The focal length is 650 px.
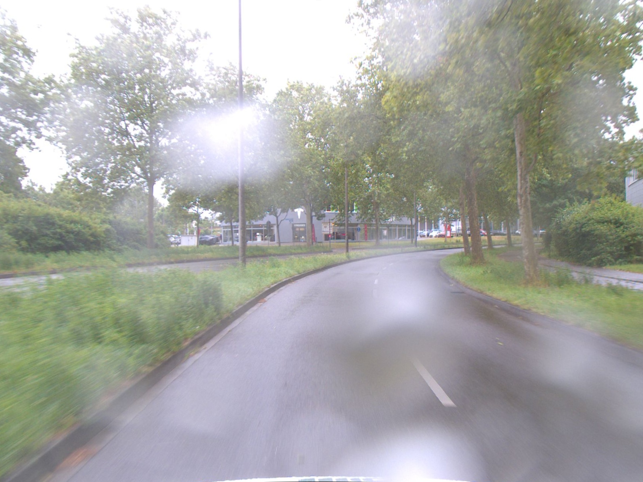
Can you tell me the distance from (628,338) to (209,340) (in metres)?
6.22

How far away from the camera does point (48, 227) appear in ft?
142

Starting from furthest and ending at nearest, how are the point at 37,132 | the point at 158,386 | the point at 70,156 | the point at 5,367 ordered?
the point at 70,156 → the point at 37,132 → the point at 158,386 → the point at 5,367

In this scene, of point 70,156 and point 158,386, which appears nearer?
point 158,386

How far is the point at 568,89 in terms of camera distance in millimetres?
18811

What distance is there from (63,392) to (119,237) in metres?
52.0

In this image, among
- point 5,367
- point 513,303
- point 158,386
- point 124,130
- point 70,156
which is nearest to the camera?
point 5,367

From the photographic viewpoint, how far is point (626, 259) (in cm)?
3230

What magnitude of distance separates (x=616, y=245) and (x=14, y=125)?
92.5 ft

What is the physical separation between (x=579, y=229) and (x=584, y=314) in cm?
2664

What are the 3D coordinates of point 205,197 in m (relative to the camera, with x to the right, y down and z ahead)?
(-9.27, -3.36, 51.95)

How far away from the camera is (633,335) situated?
955cm

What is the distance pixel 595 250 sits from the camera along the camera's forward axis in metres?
34.0

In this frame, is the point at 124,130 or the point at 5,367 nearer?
the point at 5,367

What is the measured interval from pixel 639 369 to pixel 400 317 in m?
5.84

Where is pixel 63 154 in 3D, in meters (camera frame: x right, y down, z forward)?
(-14.96, -4.79, 37.48)

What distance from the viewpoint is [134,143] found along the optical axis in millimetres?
37782

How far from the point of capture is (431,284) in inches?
975

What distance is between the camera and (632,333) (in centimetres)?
966

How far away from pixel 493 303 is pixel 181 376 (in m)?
11.4

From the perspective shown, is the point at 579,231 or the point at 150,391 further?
the point at 579,231

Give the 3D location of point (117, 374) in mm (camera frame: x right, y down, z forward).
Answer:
(-1906, 1186, 6056)

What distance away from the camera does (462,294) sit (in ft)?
68.8
